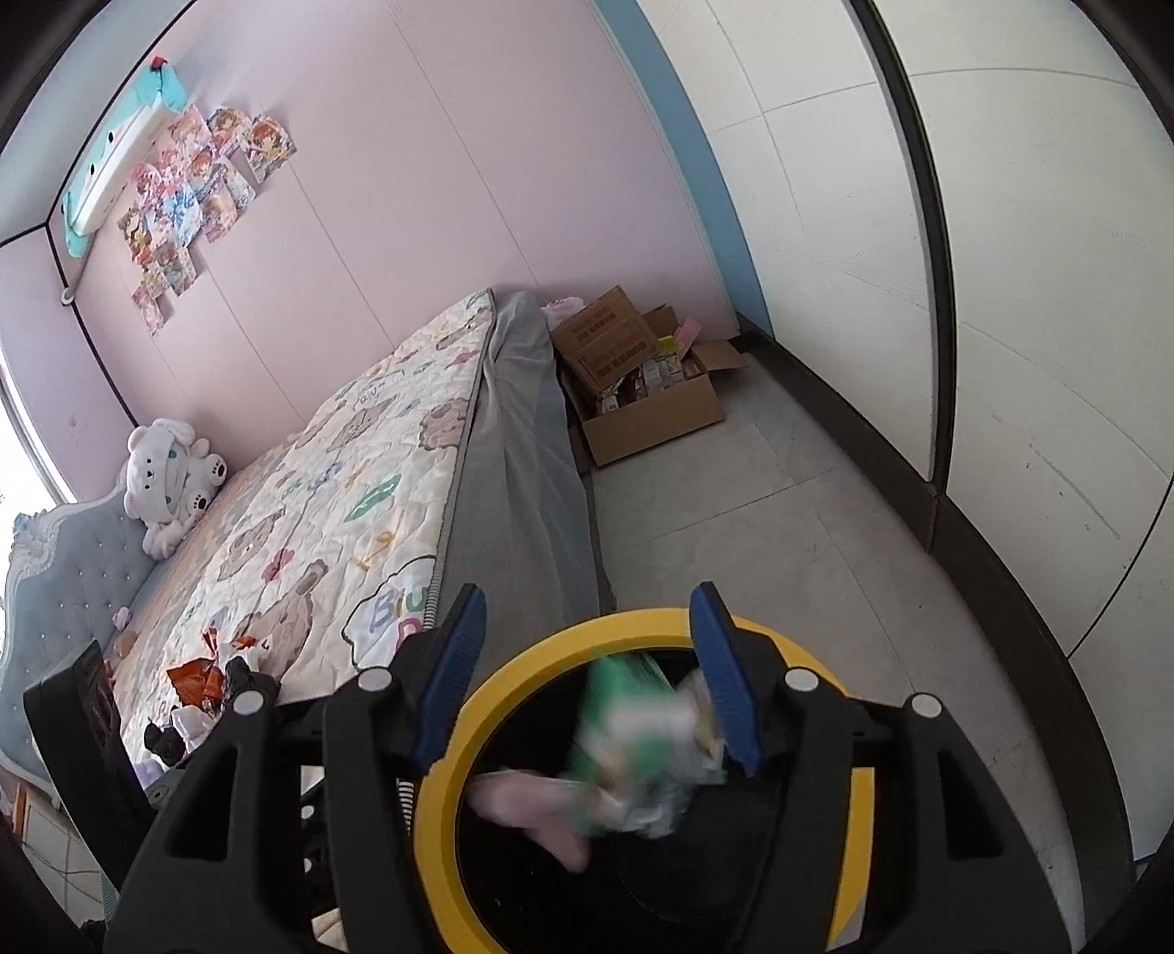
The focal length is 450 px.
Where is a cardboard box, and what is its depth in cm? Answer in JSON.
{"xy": [605, 343], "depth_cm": 136.7}
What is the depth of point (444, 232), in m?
1.34
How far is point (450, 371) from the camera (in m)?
0.90
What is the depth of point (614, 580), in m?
1.06
